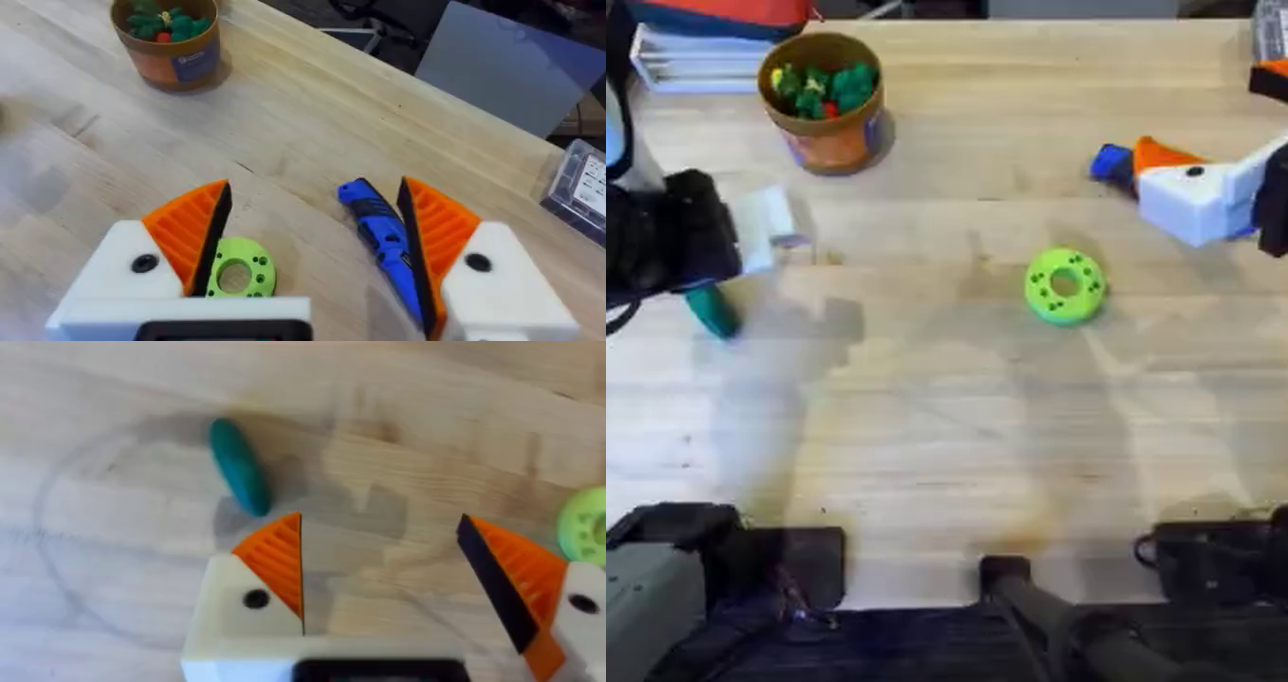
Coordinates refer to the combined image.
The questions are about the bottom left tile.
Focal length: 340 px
Let me know the depth of the vegetable at [237, 466]. Spell it out.
Eleven inches
What's the camera depth reading for the point at [340, 453]? Spell it out.
Thirteen inches
What's the camera depth reading for the point at [130, 618]? Spell it out.
Twelve inches
Camera-to-point at [438, 610] range? Spell it out.
Fifteen inches
